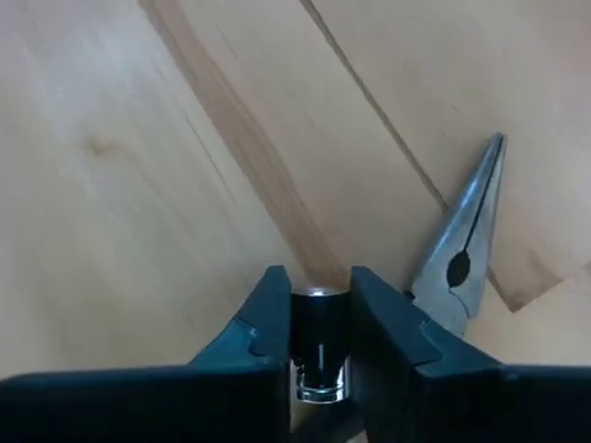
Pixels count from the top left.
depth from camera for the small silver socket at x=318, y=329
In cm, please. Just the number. 10
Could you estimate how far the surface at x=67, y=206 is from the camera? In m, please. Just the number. 0.12
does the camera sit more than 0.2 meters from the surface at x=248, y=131 No.
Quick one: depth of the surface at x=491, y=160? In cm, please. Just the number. 12
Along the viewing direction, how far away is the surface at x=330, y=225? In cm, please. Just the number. 12
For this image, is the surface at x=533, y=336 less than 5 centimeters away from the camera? No.
